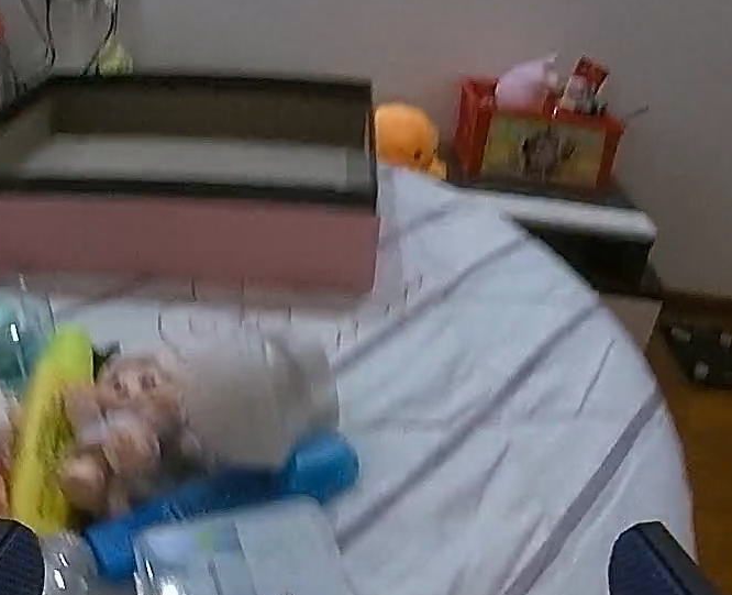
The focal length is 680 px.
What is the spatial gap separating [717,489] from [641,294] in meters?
0.43

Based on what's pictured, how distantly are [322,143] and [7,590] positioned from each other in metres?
0.48

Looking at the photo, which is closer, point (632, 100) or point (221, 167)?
point (221, 167)

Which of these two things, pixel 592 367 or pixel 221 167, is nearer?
pixel 592 367

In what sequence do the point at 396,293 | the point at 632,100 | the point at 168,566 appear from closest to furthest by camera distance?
the point at 168,566
the point at 396,293
the point at 632,100

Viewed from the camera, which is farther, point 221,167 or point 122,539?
point 221,167

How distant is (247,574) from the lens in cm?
17.9

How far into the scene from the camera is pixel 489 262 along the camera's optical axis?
400 millimetres

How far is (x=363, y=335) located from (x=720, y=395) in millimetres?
1446

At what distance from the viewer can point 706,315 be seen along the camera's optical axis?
1.76 metres

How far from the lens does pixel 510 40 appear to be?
4.646 feet

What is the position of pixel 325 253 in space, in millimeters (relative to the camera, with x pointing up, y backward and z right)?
(23, -351, -21)

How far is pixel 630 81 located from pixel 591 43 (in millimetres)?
135

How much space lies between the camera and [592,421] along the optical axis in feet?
0.94

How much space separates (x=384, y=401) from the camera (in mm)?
286

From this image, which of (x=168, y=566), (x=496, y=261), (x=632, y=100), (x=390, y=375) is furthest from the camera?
(x=632, y=100)

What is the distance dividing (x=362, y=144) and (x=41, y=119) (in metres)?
0.27

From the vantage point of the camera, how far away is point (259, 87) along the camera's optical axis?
52.8 centimetres

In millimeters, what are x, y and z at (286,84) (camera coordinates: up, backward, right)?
(173, -528, -63)

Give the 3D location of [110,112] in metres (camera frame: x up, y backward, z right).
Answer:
(0.157, -0.525, -0.211)

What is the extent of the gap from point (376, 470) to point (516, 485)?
54 millimetres

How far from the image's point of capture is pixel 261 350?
220 mm

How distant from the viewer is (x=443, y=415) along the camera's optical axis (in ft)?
0.93
